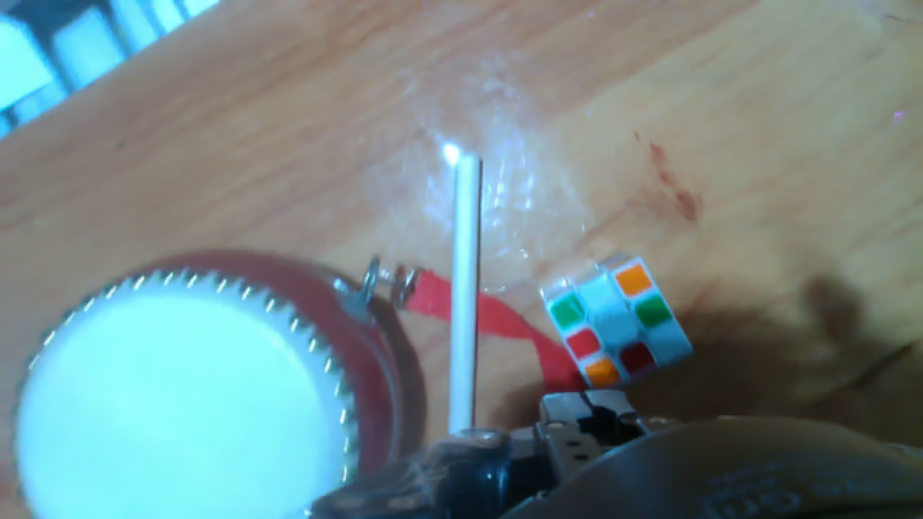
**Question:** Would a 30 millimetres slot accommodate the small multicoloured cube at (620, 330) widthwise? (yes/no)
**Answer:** No.

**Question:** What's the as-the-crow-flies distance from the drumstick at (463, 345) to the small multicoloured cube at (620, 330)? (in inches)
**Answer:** Around 4.1 inches.

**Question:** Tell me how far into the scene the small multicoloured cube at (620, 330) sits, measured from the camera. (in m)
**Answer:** Around 0.331 metres.

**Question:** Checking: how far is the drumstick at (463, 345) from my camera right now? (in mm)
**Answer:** Around 394 millimetres.

